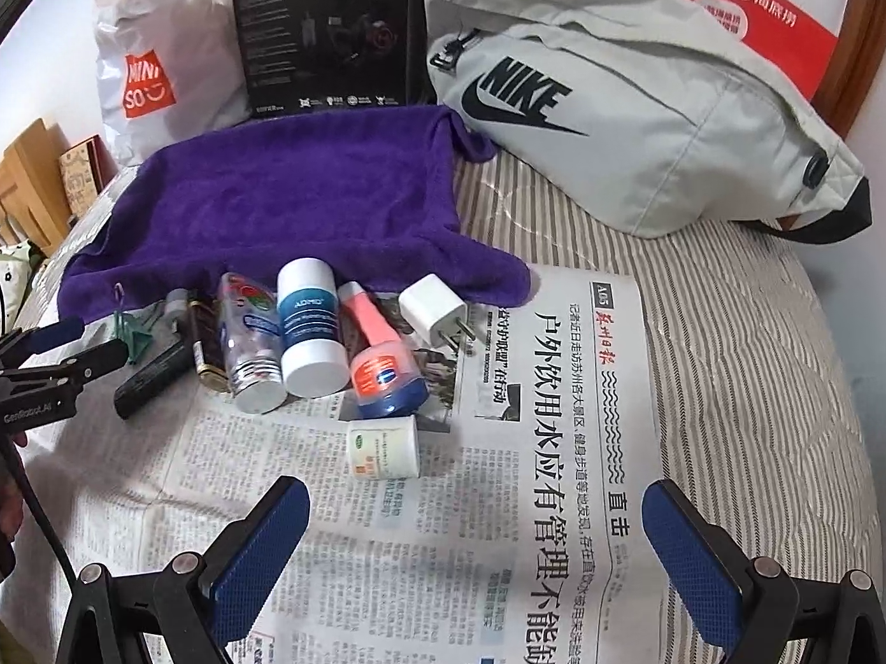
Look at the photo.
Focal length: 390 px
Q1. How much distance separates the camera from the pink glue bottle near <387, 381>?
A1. Looks like 7.2 inches.

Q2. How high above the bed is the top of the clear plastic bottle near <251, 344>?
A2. Its top is 1.4 inches up.

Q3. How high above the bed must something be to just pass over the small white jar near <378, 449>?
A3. It reaches 1.1 inches.

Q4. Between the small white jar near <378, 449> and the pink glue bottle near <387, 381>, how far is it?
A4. Straight line: 1.4 inches.

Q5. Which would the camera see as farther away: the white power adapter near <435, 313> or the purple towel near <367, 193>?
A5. That's the purple towel.

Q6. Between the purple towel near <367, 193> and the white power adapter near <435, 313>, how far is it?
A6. Estimated: 6.0 inches.

